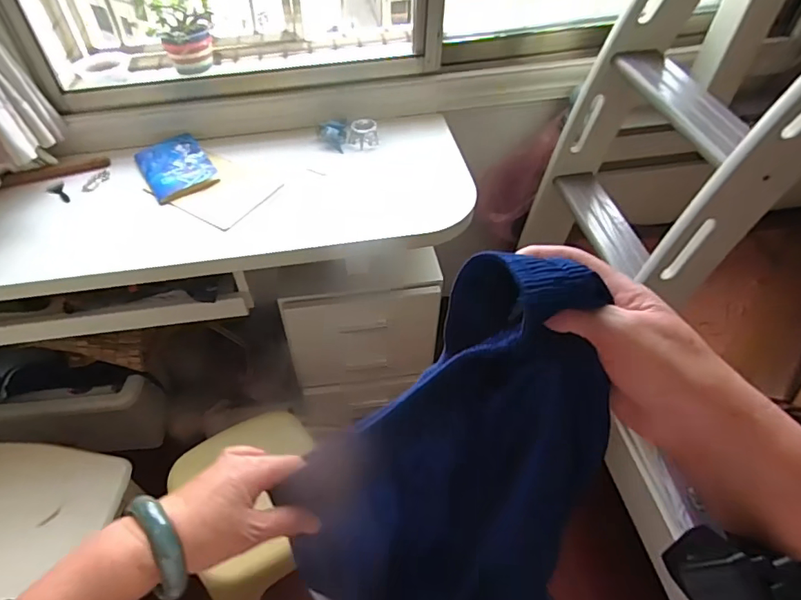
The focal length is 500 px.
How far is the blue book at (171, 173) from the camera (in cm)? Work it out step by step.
Opposite edges: (144, 180), (207, 154)
Physical size: about 15.3 cm
Apparent size = sqrt((207 - 144)^2 + (180 - 154)^2) = 68 px
Depth = focal length * physical size / apparent size = 500 * 15.3 / 68 = 112.5 cm
